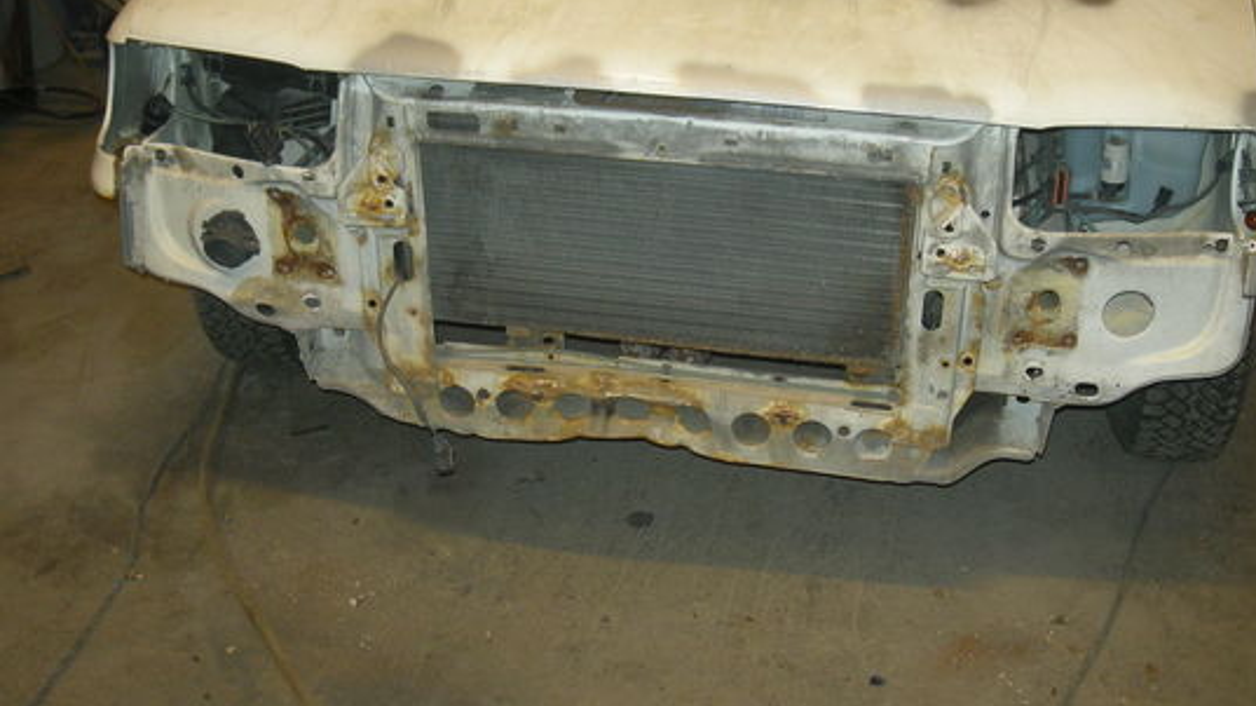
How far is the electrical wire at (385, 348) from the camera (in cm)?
208.2
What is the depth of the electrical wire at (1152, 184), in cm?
195.2
